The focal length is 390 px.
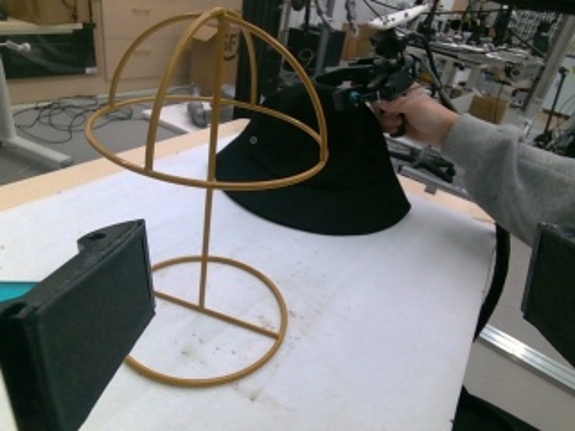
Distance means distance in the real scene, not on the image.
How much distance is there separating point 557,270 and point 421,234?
506 mm

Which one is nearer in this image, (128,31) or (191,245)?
(191,245)

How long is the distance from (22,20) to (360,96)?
152.8 cm

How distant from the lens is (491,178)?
1.658 ft

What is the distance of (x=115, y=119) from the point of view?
8.431 feet

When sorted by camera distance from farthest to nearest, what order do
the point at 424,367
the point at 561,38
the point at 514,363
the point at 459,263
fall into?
the point at 561,38, the point at 514,363, the point at 459,263, the point at 424,367

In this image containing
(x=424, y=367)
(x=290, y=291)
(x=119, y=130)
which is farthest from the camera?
(x=119, y=130)

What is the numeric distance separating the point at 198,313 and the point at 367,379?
165mm

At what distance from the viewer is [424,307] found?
1.404ft

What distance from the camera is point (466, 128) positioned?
0.521 meters

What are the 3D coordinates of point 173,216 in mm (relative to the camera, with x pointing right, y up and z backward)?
(-146, -1, -506)

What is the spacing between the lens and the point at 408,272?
481 millimetres

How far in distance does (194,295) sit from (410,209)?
0.377m

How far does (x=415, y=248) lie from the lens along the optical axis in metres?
0.532

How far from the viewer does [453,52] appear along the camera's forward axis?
2.130m

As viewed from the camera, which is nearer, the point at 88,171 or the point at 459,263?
the point at 459,263

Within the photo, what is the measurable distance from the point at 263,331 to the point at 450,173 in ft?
7.953

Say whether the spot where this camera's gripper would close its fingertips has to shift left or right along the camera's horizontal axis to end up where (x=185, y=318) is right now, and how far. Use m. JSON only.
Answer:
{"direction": "left", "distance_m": 0.106}

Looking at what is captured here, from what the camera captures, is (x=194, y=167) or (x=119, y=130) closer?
(x=194, y=167)

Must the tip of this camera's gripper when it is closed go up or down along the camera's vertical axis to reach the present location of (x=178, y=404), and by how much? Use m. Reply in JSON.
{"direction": "down", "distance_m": 0.133}

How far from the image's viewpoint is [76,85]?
8.831 feet

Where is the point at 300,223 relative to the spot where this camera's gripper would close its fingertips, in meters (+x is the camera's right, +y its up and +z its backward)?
(0.006, -0.003, -0.412)

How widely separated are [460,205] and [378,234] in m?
0.230

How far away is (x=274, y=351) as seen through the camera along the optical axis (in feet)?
1.122

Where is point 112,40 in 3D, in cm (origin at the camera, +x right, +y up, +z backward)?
(-121.6, 121.9, -273.4)

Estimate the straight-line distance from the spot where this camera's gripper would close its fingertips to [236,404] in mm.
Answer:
234

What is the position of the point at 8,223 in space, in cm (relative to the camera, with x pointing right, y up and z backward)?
(-31.3, -0.9, -44.3)
